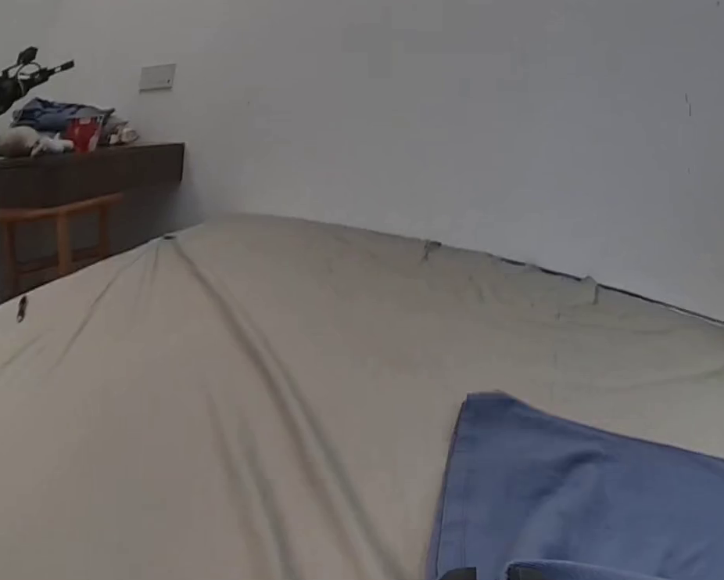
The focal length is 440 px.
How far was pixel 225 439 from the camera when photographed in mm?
417

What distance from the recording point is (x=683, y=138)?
3.447ft

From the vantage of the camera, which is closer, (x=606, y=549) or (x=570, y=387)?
(x=606, y=549)

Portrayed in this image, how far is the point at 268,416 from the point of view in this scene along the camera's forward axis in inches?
18.03

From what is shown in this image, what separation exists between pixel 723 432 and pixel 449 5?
1.309m

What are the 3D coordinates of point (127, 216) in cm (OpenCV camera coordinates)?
(-90.8, -30.9, 160.7)

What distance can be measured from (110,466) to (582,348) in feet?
2.402

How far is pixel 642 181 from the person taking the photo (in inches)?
44.33

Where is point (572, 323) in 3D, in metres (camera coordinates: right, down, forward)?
(0.427, 0.060, 0.838)

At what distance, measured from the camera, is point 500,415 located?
48.0 cm

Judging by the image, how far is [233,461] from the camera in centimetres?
38.8

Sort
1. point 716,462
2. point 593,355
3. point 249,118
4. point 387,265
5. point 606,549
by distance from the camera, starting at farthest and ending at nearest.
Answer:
point 249,118 → point 387,265 → point 593,355 → point 716,462 → point 606,549

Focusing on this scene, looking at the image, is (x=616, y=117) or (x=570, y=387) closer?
(x=570, y=387)

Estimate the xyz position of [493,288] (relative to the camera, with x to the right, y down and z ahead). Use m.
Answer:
(0.299, -0.008, 0.995)

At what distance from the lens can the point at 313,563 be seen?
28.5 cm

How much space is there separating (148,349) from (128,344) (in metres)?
0.038

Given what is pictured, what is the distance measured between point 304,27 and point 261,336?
113.5 cm

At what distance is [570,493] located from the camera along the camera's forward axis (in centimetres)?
34.3

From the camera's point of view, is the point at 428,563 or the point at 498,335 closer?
the point at 428,563

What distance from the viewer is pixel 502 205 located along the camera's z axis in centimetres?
127.8

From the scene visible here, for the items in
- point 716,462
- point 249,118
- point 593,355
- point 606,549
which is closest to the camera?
point 606,549

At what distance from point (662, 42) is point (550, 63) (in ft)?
1.163

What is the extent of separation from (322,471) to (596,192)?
3.829 feet
